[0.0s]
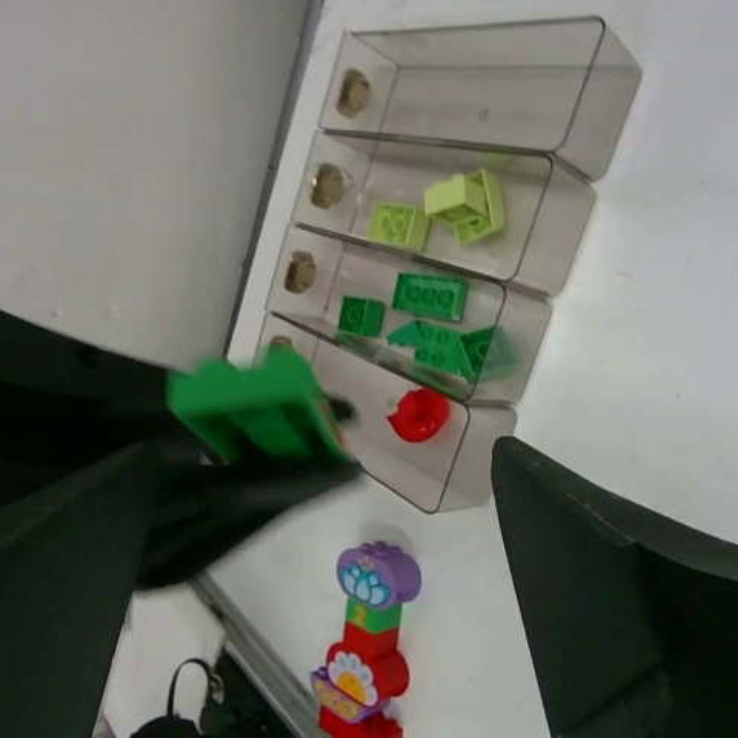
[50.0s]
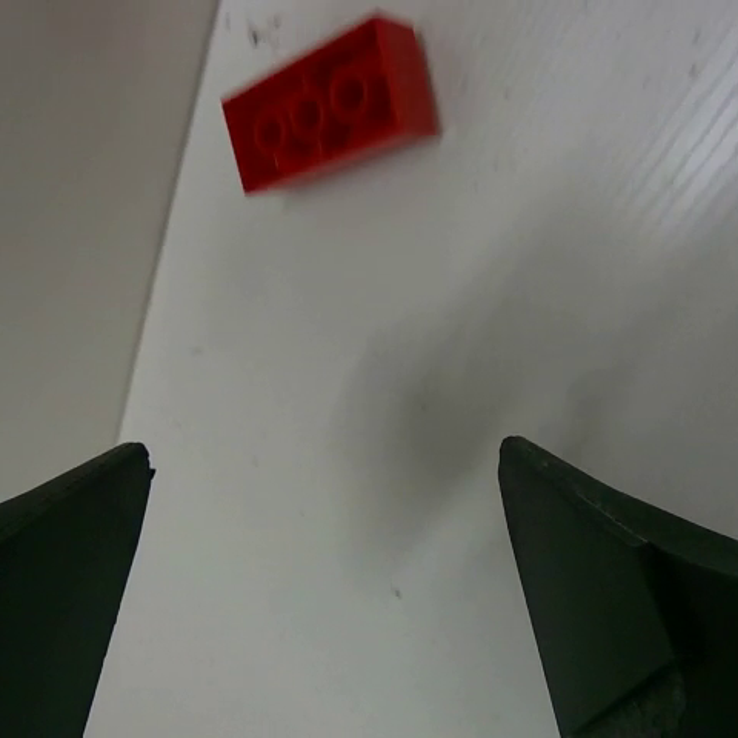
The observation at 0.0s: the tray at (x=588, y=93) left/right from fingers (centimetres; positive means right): 15
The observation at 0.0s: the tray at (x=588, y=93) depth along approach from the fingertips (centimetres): 26
